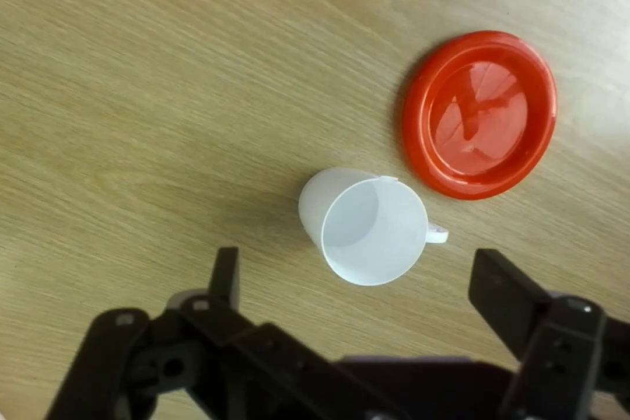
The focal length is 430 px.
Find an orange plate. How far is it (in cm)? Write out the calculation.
Location: (479, 109)
Opposite edges: (419, 175), (538, 55)
Size in the image = sqrt((538 - 419)^2 + (175 - 55)^2) = 169 px
Physical size: about 13.3 cm
Distance from the camera = focal length * physical size / size in the image = 430 * 13.3 / 169 = 33.8 cm
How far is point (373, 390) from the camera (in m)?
0.077
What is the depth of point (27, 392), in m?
0.348
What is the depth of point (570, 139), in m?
0.377
